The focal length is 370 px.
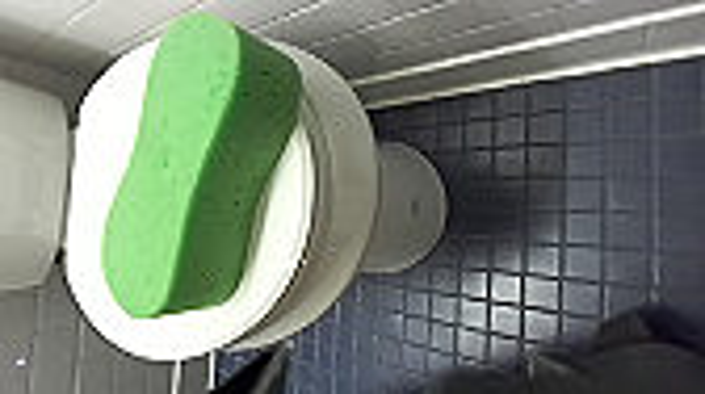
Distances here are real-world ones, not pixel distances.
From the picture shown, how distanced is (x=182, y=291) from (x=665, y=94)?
667 mm

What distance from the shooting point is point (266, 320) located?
0.316 m

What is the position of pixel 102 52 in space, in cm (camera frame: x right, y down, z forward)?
(-42.8, -26.5, 65.0)

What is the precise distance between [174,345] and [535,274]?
527mm

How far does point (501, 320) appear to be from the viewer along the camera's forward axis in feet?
1.992

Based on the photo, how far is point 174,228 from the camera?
0.263 meters

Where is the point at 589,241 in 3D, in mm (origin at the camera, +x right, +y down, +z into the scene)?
(372, 61, 549)

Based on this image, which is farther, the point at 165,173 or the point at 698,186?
the point at 698,186

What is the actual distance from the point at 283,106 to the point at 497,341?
54.5 cm

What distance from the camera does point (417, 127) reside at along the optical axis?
732 millimetres

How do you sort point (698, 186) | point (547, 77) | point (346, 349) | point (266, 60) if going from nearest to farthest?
1. point (266, 60)
2. point (698, 186)
3. point (547, 77)
4. point (346, 349)

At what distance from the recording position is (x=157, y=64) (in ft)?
0.953

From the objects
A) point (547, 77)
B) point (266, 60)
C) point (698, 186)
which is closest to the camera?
point (266, 60)

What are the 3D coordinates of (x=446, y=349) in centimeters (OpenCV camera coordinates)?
(18.7, 26.8, 65.3)

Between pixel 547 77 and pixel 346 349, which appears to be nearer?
pixel 547 77

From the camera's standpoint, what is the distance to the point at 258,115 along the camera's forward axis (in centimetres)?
25.9

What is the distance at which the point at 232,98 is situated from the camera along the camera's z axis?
241 mm

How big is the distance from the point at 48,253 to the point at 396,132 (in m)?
0.671

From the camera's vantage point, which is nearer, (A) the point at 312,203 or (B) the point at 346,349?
(A) the point at 312,203

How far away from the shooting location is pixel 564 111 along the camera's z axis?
589mm

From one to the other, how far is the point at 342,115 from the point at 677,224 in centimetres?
50.0

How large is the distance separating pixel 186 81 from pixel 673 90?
63.6 centimetres

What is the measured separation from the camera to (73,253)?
510mm
